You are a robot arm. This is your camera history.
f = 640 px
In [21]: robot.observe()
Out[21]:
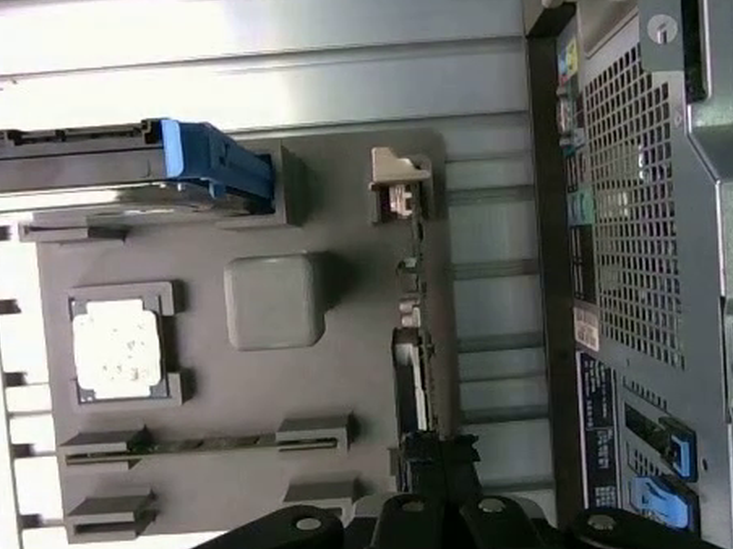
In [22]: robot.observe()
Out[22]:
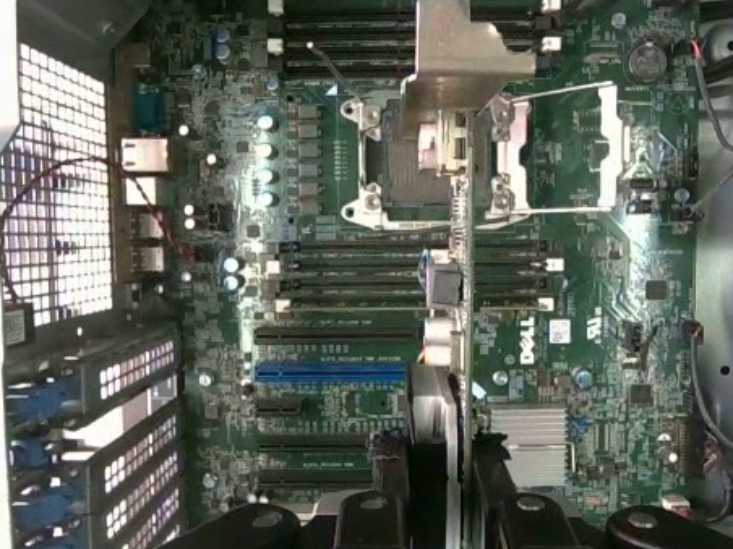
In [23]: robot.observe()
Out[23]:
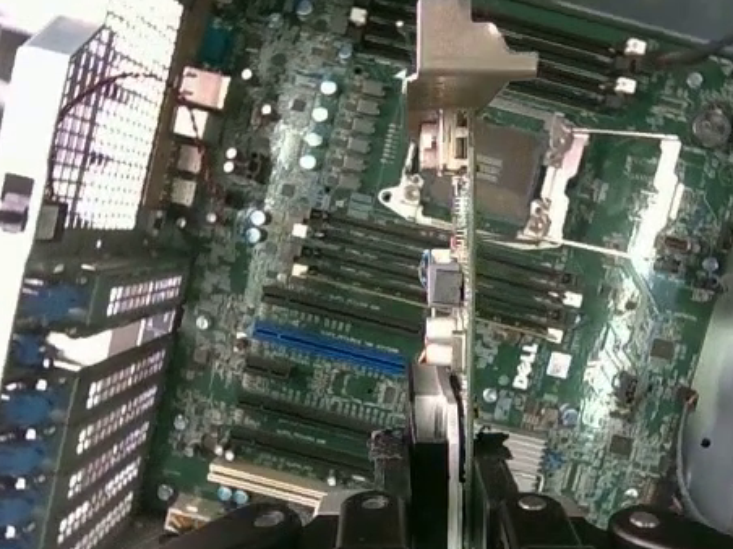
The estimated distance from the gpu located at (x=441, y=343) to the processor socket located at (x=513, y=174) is twenty-one centimetres.
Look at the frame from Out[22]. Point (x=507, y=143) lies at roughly thirty-three centimetres from the camera.
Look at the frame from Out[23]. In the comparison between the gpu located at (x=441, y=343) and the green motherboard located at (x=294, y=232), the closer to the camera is the gpu.
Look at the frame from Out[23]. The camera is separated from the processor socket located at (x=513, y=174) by thirty-four centimetres.
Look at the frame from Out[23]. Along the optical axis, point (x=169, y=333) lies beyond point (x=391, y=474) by twenty-two centimetres.
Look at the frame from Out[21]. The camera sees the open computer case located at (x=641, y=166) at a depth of twenty-two centimetres.
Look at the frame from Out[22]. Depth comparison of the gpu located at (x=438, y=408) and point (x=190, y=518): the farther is point (x=190, y=518).
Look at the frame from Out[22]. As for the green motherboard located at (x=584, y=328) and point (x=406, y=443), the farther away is the green motherboard located at (x=584, y=328).
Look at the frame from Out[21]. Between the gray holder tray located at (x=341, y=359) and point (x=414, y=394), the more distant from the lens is the gray holder tray located at (x=341, y=359).
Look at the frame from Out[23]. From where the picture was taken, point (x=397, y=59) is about thirty-four centimetres away.
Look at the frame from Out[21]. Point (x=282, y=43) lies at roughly thirty-four centimetres from the camera.
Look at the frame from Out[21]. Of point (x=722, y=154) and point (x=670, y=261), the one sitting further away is point (x=670, y=261).
